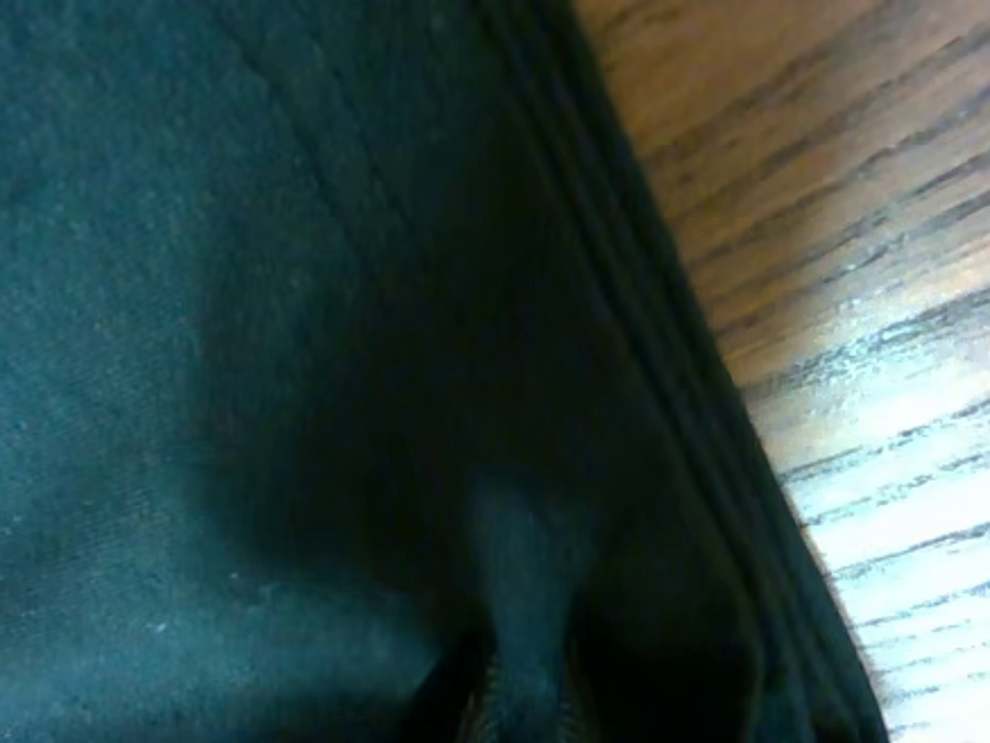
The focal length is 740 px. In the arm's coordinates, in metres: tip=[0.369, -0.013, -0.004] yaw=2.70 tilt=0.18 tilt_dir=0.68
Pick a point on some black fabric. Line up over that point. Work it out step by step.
Black fabric: pixel (284, 445)
Where the gripper would land: (524, 674)
Error right in the image: about -0.025 m
Error up in the image: about 0.035 m
Image right, in the arm's axes = (cos(yaw), sin(yaw)) = (cos(2.70), sin(2.70)) = (-0.904, 0.427)
Image up, in the arm's axes = (-sin(yaw), cos(yaw)) = (-0.427, -0.904)
Move = error right * image right + error up * image up = -0.025 * (-0.904, 0.427) + 0.035 * (-0.427, -0.904) = (0.008, -0.042) m
New position = tip + move = (0.369, -0.013) + (0.008, -0.042) = (0.377, -0.055) m
Distance to move = sqrt(0.008^2 + (-0.042)^2) = 0.043 m
Already lined up (within 0.02 m)? 0.043 >= 0.02, so no
